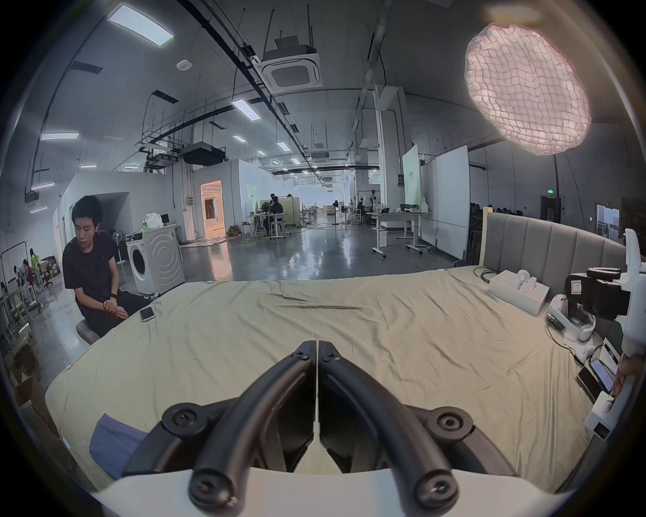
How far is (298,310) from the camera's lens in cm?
70.1

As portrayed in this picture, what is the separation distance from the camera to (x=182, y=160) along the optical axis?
5428mm

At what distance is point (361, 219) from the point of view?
678.2 cm

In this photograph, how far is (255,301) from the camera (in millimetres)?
785

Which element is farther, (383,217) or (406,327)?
(383,217)

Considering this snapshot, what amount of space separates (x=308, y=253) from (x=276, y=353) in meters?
3.315

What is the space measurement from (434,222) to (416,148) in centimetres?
160.3

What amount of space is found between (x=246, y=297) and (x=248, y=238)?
18.094 ft

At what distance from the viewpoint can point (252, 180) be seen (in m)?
7.020

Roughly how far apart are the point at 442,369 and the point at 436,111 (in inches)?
327.10

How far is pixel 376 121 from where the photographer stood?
5.571 m

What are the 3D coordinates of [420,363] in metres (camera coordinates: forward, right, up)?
(0.393, 0.243, -0.260)

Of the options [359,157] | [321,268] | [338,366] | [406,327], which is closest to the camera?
[338,366]

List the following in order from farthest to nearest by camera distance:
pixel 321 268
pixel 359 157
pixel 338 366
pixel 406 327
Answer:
pixel 359 157 > pixel 321 268 > pixel 406 327 > pixel 338 366

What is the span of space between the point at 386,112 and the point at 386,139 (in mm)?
1016

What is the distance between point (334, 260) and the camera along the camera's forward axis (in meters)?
3.162

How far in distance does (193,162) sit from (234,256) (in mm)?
4811

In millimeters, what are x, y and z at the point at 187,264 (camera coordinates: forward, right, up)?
(3506, -2948, -108)

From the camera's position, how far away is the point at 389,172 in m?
5.415

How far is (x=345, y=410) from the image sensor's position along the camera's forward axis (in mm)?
62

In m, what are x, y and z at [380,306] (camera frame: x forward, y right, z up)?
(0.691, 0.217, -0.177)

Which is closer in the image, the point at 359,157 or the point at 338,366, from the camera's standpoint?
the point at 338,366

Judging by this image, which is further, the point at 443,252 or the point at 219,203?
the point at 219,203
